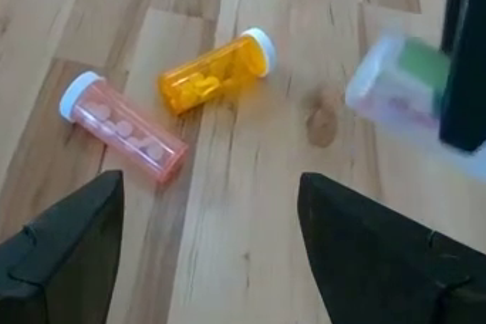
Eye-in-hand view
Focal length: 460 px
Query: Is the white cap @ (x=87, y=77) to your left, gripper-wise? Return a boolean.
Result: true
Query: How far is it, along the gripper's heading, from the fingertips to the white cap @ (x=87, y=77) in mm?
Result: 123
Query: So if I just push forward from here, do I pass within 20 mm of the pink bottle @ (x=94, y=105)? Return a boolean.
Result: false
